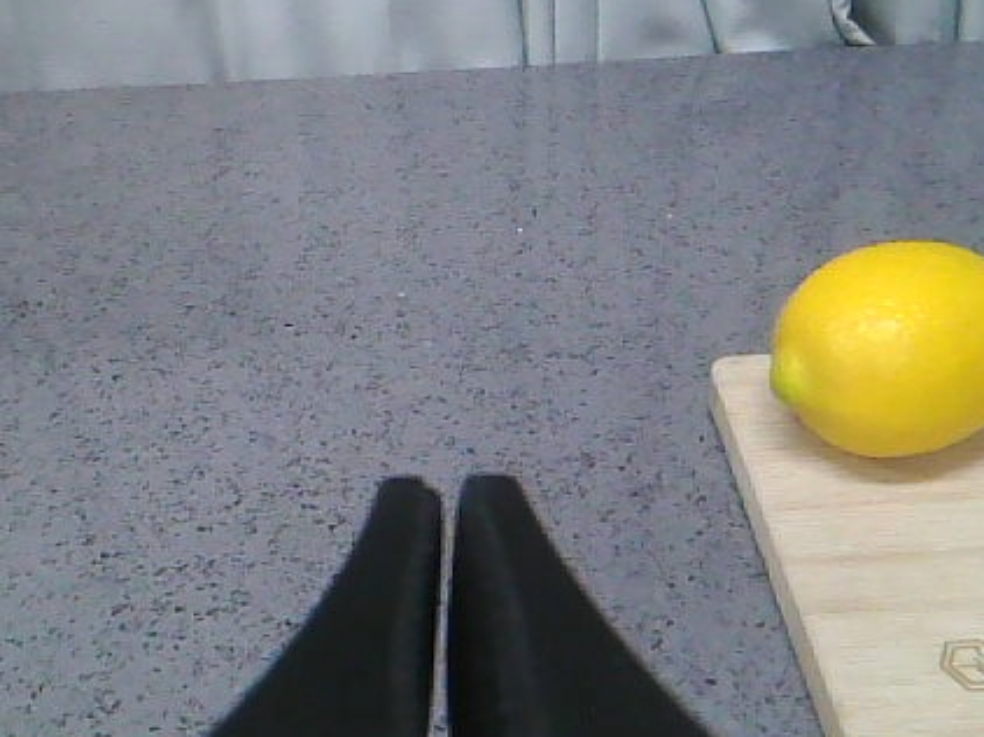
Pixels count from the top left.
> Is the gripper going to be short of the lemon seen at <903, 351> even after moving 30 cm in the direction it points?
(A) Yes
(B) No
B
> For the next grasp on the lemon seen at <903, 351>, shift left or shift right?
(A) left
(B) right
B
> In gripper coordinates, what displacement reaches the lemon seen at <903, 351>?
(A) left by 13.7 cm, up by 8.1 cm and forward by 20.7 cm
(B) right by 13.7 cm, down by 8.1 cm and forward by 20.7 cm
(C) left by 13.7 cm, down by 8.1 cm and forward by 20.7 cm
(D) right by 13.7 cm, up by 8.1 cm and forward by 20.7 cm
B
